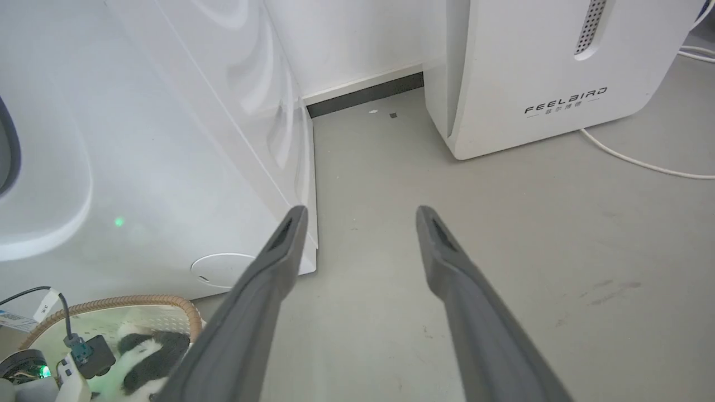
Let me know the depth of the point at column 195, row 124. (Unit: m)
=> 0.232 meters
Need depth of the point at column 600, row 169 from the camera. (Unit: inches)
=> 18.7 inches
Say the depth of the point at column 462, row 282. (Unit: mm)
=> 77 millimeters
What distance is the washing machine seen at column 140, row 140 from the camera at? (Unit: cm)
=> 23.4 centimeters
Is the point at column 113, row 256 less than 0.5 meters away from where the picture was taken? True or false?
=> True
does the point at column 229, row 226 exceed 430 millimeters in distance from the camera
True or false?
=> False
